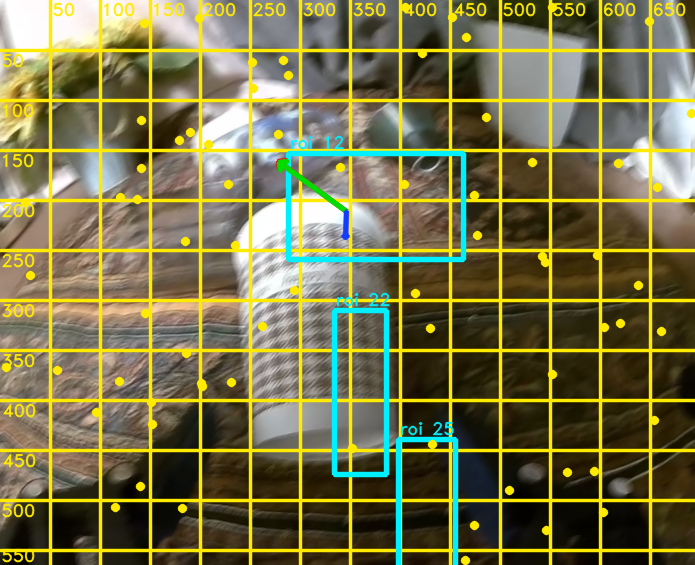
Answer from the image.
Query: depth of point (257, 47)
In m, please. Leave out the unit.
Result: 0.454
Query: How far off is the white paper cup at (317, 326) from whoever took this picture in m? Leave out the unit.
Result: 0.105
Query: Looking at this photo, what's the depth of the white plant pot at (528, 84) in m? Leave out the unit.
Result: 0.293
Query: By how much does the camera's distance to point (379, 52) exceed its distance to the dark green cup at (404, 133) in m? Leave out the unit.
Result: 0.118
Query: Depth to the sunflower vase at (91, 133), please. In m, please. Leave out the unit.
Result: 0.339
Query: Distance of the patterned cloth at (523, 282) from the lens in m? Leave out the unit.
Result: 0.186
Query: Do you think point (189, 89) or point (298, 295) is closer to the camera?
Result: point (298, 295)
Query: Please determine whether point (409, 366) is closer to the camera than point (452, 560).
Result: Nope.
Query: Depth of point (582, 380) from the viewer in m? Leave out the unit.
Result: 0.135
